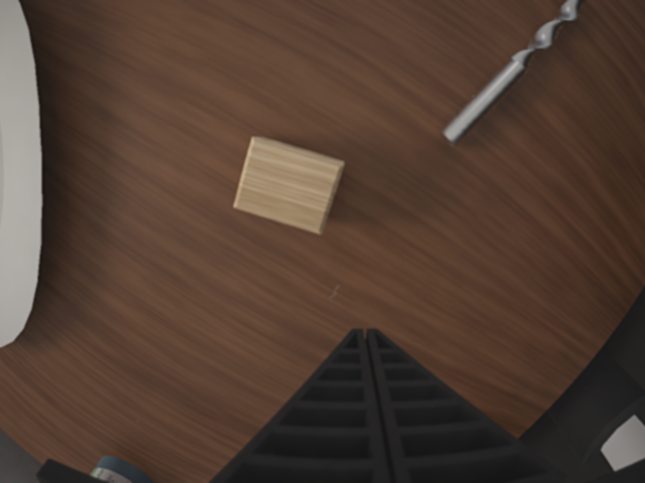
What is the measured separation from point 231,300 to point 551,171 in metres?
0.164

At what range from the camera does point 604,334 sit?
157 mm

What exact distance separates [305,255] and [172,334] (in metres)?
0.086

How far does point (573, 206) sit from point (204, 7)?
196 millimetres

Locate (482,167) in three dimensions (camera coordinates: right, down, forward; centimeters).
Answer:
(6.9, -3.2, 13.6)

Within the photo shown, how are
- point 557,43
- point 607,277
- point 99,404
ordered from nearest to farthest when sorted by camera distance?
point 557,43 < point 607,277 < point 99,404

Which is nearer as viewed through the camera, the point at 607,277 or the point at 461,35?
the point at 461,35

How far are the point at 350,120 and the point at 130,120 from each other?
101 millimetres

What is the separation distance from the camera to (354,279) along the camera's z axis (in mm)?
153

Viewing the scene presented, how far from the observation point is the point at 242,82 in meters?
0.132

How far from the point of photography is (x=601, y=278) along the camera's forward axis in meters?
0.147

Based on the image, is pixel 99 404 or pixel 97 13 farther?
pixel 99 404

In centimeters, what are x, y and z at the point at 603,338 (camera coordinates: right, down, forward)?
(17.2, 6.0, 15.8)

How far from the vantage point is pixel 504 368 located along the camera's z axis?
16.4cm

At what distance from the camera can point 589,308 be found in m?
0.152

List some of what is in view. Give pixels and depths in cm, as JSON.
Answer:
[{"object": "block", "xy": [288, 184], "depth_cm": 12.1}]

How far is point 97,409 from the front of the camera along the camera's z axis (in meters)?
0.193

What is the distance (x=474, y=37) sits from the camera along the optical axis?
12.1cm
